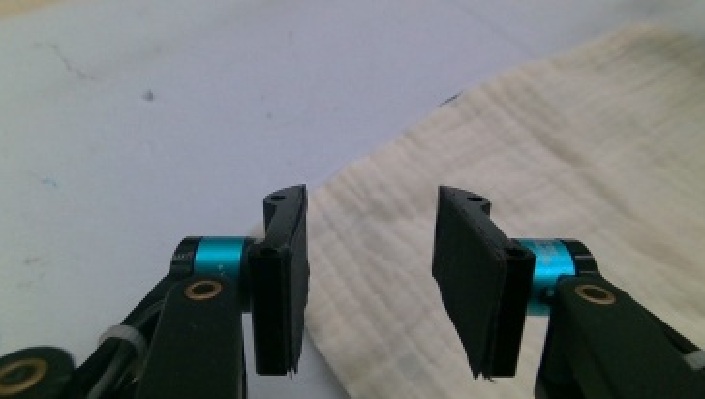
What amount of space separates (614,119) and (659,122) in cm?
2.5

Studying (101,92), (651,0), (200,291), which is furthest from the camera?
(651,0)

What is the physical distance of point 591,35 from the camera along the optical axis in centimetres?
27.2

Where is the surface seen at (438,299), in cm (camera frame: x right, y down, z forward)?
(3.2, 3.8, 16.1)

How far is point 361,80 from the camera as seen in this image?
0.221 m

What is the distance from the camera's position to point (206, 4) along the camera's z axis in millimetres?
239

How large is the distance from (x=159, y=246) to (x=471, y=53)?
0.644 feet

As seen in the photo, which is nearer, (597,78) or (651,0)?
(597,78)

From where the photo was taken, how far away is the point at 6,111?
7.12 inches

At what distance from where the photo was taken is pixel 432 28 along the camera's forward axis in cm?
25.4

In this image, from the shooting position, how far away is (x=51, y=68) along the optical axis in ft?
0.648

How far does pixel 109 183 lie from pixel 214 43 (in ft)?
0.319

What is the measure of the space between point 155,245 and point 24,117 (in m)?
0.094

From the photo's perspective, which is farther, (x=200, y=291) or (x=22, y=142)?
(x=22, y=142)

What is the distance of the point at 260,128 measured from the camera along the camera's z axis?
0.638 ft

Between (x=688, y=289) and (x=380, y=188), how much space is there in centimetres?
13.3

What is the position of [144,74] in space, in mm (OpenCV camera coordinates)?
(-104, -62, 203)

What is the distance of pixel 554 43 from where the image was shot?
0.859ft

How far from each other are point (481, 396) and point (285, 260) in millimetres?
105

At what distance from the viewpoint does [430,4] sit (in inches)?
10.52

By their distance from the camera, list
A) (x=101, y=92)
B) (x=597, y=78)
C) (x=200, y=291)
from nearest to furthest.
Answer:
(x=200, y=291)
(x=101, y=92)
(x=597, y=78)

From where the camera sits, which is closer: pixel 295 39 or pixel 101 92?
pixel 101 92

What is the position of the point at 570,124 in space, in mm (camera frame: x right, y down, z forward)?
(113, -39, 223)
